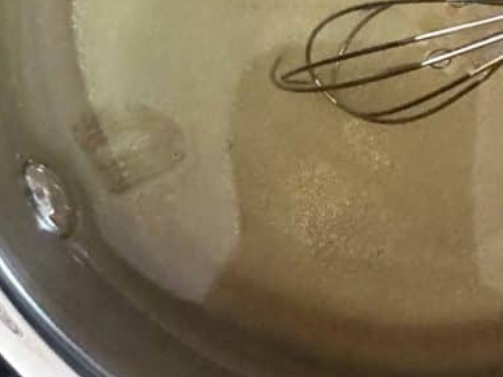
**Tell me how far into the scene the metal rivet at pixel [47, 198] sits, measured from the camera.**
Depth: 13.5 in.

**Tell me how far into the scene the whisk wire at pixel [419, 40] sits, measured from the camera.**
Depth: 14.1 in.

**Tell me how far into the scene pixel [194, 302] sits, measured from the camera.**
Depth: 14.0 in.

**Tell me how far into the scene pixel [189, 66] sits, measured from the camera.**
Depth: 14.6 in.

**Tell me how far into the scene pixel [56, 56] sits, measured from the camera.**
Depth: 14.4 in.

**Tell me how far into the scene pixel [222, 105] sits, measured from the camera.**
Depth: 14.5 in.

